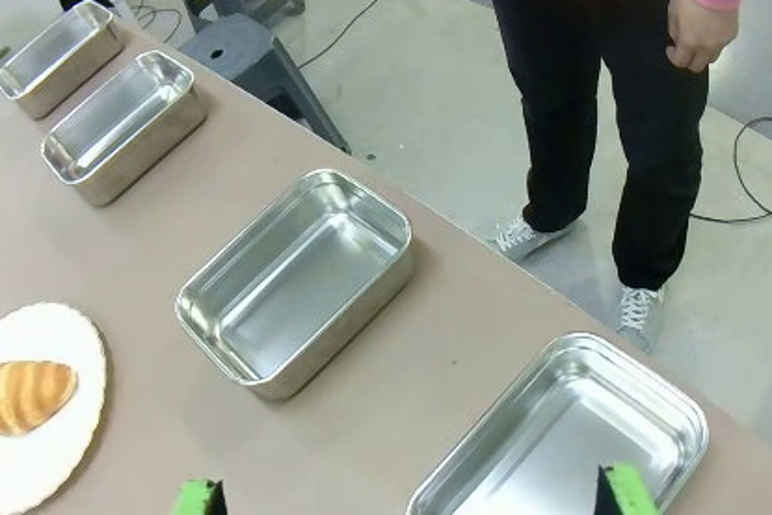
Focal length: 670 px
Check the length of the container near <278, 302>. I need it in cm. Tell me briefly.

About 18.9cm, I think.

